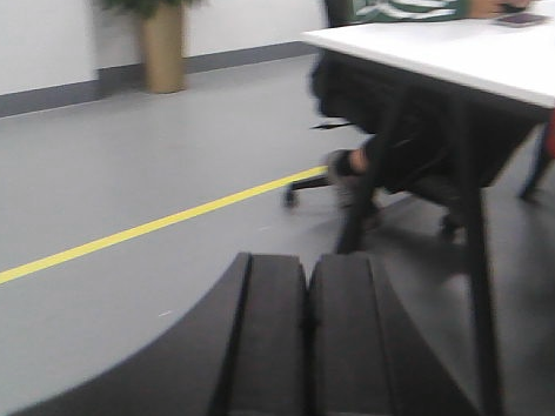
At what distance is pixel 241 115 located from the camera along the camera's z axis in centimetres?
312.8

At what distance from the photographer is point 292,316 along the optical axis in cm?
10.3

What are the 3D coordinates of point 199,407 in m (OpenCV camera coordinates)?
(-0.010, 0.025, 0.074)

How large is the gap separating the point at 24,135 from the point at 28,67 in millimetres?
420

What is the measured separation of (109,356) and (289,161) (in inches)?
52.60

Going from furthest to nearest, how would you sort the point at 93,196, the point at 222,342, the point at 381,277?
the point at 93,196 → the point at 381,277 → the point at 222,342

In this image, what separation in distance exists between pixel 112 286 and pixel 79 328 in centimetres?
18.8

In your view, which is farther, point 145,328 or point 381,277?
point 145,328

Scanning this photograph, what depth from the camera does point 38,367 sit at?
1.415 meters

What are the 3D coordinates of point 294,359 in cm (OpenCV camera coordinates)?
(0.3, 2.4, 9.2)

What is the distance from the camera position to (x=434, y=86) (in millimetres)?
1057

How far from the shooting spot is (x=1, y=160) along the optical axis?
2.534m

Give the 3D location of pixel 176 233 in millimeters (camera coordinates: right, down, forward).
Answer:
(-339, 85, 1985)

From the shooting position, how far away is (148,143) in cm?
273.4

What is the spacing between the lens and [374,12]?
1.431 m

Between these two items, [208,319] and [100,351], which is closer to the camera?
[208,319]

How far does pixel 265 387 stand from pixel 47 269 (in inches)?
72.23

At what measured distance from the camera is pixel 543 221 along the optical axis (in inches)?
78.40

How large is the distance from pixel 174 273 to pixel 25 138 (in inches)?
56.19

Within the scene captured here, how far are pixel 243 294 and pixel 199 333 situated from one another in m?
0.015

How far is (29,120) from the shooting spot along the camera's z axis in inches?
117.53

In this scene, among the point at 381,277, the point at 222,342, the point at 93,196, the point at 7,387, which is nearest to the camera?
the point at 222,342

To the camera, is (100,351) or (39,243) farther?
(39,243)
